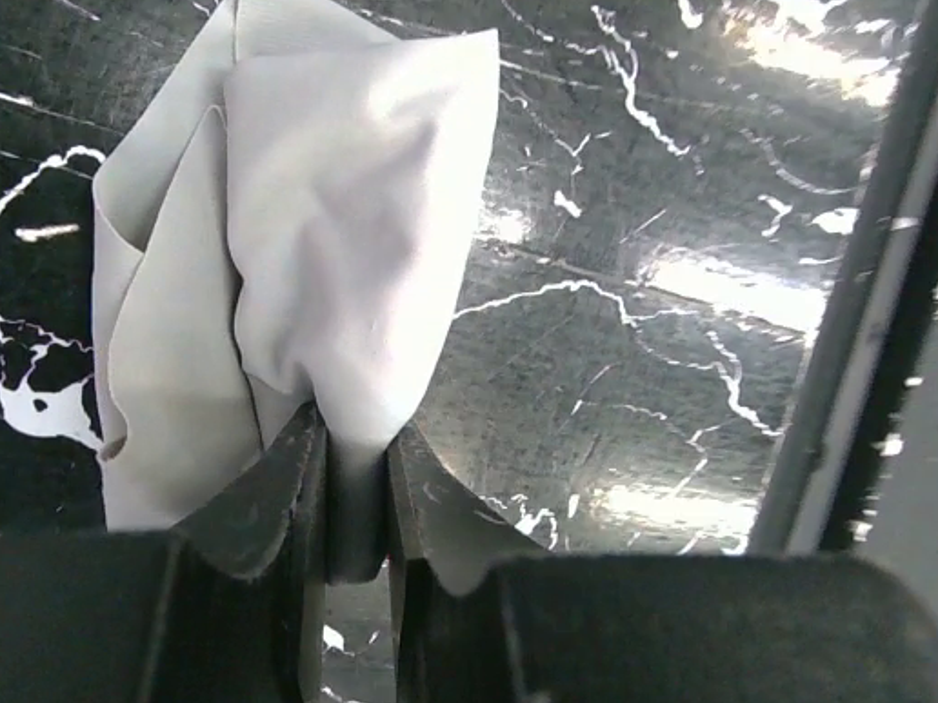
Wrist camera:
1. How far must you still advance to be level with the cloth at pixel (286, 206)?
19 mm
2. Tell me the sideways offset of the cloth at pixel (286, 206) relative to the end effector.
left: 14 mm
